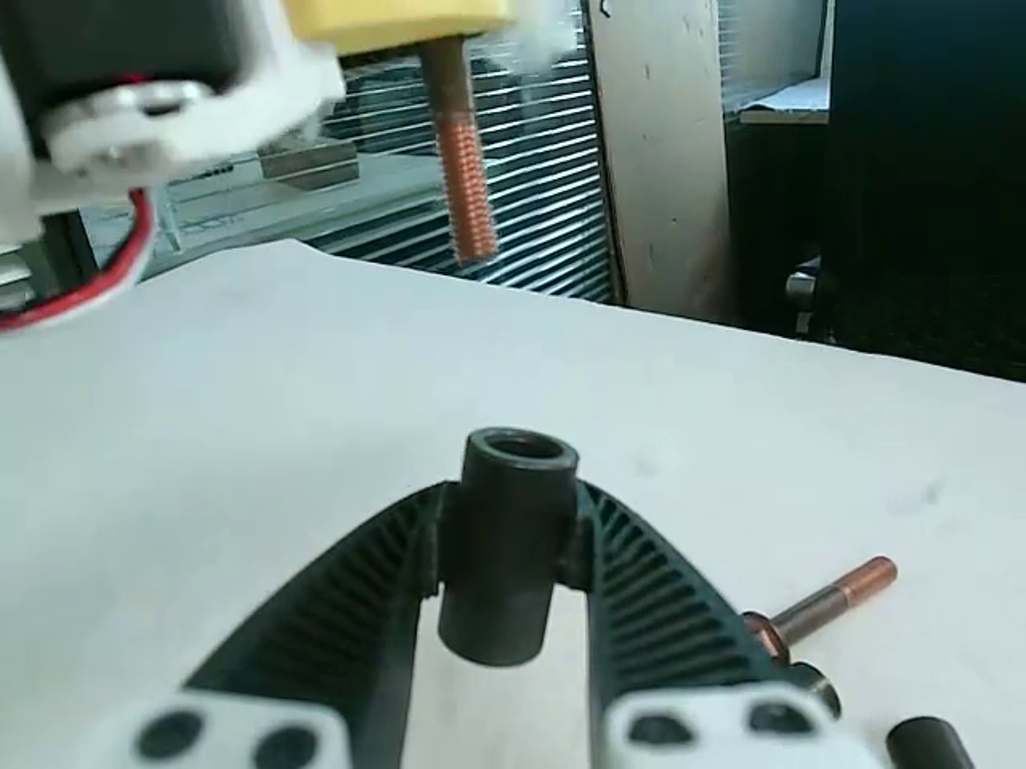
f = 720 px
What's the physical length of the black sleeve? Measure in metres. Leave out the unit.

0.040

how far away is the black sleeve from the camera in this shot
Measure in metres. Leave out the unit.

0.119

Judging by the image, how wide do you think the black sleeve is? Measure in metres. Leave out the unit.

0.020

